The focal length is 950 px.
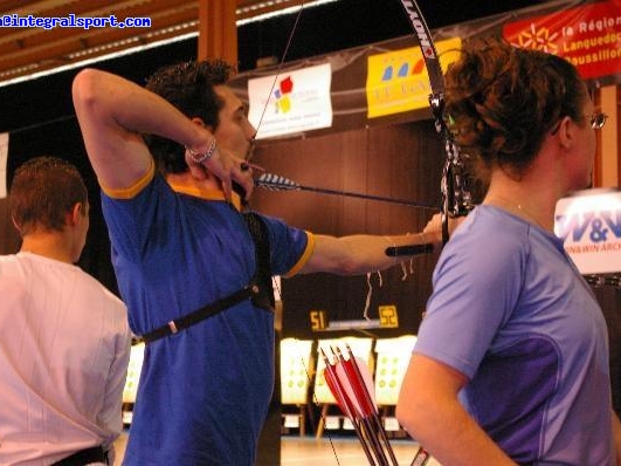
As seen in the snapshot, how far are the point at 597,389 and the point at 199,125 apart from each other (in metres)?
0.97

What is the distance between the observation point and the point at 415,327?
30.7 feet

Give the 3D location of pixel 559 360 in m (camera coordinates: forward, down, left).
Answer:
(1.13, 0.15, -0.30)

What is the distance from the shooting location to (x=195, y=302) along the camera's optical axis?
1.66 meters

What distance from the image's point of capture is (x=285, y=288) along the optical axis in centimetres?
1045

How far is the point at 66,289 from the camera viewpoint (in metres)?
2.08

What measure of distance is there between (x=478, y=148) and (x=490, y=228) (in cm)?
13

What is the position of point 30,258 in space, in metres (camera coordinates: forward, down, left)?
(2.10, 0.06, 0.62)

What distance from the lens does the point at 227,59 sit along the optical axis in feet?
18.5

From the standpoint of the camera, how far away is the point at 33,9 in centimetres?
750

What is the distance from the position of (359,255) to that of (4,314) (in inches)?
31.2

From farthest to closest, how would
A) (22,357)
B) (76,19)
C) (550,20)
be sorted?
(76,19) → (550,20) → (22,357)

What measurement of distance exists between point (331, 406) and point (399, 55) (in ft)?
14.9

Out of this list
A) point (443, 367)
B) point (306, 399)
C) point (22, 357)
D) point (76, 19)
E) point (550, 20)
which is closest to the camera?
point (443, 367)

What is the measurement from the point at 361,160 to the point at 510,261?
918cm

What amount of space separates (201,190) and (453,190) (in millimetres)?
493

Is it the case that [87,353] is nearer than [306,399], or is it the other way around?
[87,353]

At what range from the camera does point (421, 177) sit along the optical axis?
9723mm

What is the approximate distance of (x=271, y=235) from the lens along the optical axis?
1.93 meters

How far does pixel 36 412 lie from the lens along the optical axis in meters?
1.96

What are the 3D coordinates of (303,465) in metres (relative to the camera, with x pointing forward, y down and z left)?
(5.90, 1.44, 0.04)

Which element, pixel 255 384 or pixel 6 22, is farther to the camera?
pixel 6 22

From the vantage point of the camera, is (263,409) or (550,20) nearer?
(263,409)
